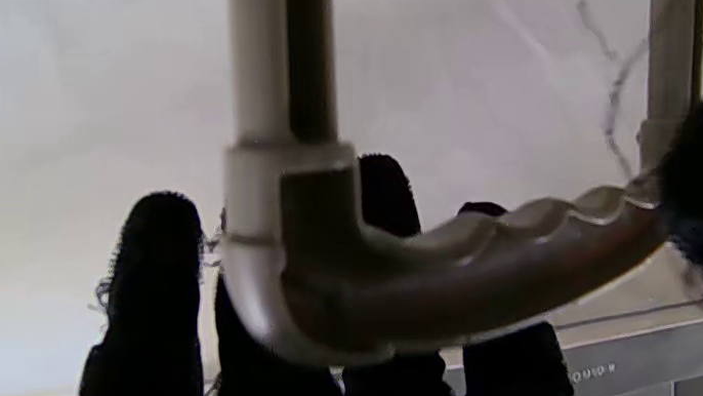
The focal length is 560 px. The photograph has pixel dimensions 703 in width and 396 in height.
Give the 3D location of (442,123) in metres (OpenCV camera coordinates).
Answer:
(0.055, -0.045, 0.336)

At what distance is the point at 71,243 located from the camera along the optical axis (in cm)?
27.3

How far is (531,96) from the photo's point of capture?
0.36 meters

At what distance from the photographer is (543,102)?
1.184 ft

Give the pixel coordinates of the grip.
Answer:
(476, 275)

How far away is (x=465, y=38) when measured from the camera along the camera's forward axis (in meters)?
0.34

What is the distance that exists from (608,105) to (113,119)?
31.0cm

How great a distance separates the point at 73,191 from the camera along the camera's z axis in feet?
0.90

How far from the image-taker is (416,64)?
328mm

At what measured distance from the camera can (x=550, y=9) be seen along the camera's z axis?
353 mm

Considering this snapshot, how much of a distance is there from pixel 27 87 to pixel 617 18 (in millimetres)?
357

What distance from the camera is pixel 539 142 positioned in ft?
1.19

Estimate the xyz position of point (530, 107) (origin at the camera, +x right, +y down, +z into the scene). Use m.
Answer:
(0.115, -0.059, 0.358)

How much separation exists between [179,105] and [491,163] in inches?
7.45

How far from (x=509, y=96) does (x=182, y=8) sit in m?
0.20
